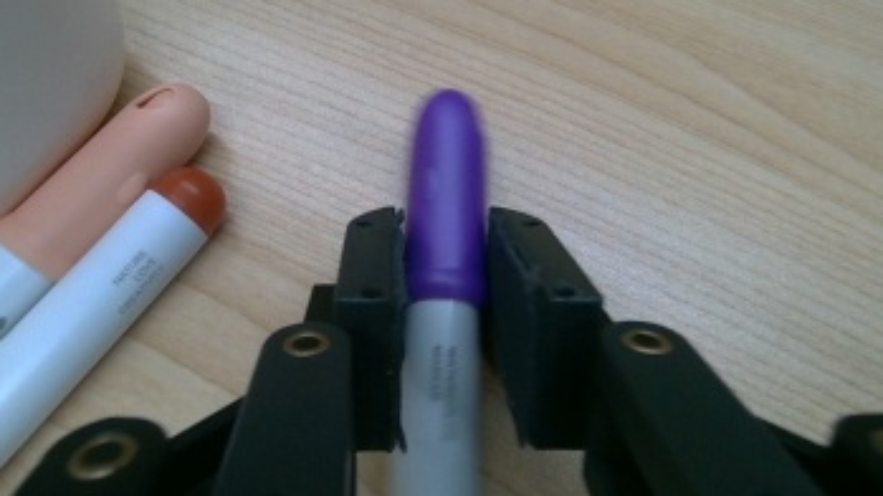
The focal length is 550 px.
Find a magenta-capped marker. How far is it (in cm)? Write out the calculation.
Pixel: (446, 196)
Endpoints: (411, 198), (484, 198)
Span in pixels = 484 − 411 = 73 px
Physical span ≈ 1.3 cm
Distance = focal length × physical span ÷ span in pixels = 550 × 1.3 ÷ 73 = 9.8 cm
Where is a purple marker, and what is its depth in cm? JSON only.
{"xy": [436, 469], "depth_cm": 7.4}
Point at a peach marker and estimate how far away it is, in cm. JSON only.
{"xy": [153, 135], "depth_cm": 11.0}
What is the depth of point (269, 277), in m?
0.115
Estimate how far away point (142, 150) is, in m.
0.109
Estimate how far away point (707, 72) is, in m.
0.135
